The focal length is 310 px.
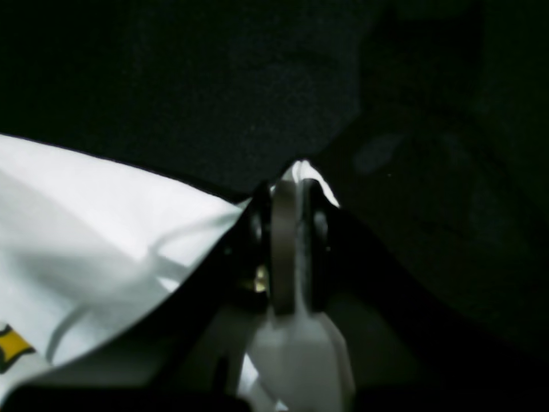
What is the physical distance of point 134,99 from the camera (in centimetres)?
12.5

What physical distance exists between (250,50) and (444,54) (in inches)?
2.72

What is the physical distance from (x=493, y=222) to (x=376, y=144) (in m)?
0.05

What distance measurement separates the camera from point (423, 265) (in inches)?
4.63

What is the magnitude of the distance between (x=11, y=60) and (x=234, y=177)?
102 mm

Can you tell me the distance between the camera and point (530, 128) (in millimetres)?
105

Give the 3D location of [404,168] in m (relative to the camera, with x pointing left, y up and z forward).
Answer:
(-0.048, 0.014, 0.113)

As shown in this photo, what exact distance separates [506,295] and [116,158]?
6.35 inches

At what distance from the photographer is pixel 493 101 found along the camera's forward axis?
105 mm

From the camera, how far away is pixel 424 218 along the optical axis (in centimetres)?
11.5

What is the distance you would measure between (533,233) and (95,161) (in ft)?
0.56

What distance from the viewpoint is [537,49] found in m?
0.10

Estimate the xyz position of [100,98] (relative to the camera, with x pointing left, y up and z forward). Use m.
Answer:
(0.068, 0.042, 0.127)

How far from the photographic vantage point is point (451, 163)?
0.362 feet

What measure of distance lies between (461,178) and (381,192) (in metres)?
0.03

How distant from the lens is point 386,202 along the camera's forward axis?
11.6 cm

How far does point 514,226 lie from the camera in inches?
4.34

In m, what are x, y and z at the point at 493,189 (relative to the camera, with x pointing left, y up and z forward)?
(-0.080, 0.006, 0.110)
